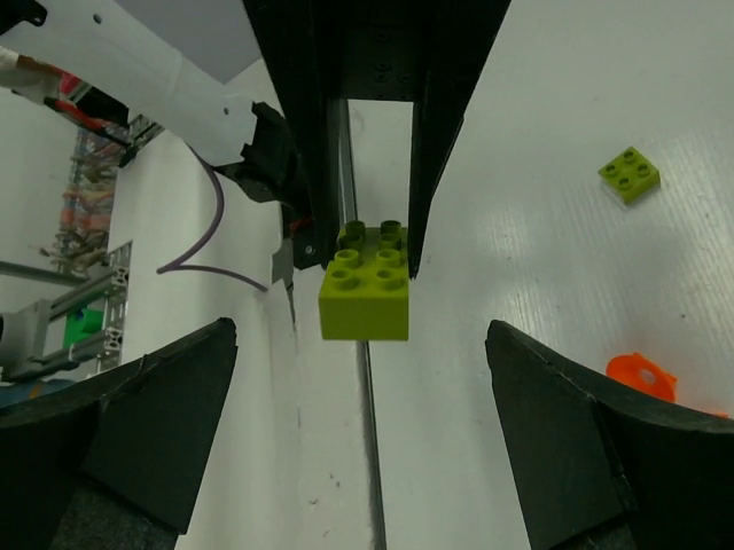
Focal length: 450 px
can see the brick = Yes
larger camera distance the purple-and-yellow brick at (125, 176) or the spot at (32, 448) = No purple-and-yellow brick visible
